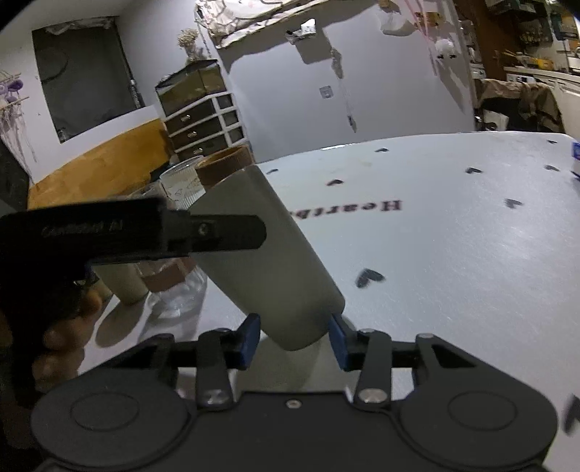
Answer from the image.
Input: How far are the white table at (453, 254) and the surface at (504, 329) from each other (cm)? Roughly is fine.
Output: 9 centimetres
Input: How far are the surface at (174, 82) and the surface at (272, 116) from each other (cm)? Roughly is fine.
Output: 54 centimetres
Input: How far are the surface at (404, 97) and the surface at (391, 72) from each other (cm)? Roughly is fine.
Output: 13 centimetres
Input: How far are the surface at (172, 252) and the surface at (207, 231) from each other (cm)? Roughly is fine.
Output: 2 centimetres
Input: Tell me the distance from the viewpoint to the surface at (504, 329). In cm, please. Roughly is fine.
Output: 14 centimetres
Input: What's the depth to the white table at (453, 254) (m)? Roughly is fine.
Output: 0.22 metres
